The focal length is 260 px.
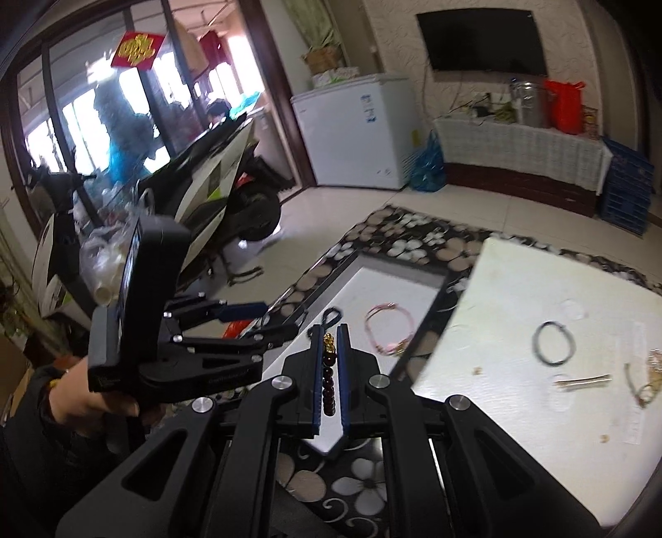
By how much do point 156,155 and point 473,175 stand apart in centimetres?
219.9

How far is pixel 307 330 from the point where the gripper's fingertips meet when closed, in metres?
0.25

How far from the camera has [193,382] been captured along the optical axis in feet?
0.41

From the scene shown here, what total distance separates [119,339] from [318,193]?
2086mm

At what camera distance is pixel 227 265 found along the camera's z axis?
1.29 meters

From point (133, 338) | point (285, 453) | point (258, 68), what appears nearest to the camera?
point (133, 338)

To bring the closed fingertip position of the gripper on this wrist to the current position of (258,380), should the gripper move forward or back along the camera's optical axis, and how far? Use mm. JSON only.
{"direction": "forward", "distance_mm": 26}

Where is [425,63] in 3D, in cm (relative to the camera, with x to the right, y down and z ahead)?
(73.6, -156.6, 133.1)

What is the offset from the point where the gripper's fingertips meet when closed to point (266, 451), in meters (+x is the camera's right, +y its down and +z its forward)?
(-0.016, 0.008, -0.078)

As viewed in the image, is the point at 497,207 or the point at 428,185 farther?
the point at 428,185

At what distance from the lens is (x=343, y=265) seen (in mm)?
423

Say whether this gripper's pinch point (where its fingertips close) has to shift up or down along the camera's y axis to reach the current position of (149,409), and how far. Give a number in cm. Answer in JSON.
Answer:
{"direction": "down", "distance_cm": 5.6}

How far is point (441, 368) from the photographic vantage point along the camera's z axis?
0.599 ft

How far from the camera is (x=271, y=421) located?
0.06 m

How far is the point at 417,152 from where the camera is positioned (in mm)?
1715

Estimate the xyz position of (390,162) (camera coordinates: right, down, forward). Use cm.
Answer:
(42.0, -72.7, 155.6)

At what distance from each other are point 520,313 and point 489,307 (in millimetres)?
34

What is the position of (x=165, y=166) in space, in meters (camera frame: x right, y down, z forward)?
(-0.746, -0.485, 0.928)

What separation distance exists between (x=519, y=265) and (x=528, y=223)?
1.22m

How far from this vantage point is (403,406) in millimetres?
66

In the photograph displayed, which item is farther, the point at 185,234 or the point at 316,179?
the point at 316,179

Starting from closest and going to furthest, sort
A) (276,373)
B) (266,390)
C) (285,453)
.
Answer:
(266,390) → (285,453) → (276,373)

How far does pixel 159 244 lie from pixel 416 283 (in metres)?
0.36

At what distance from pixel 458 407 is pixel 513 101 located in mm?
1738

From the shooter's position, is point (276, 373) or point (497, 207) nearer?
point (276, 373)

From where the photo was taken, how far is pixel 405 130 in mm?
1533

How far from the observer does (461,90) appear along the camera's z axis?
4.301 feet
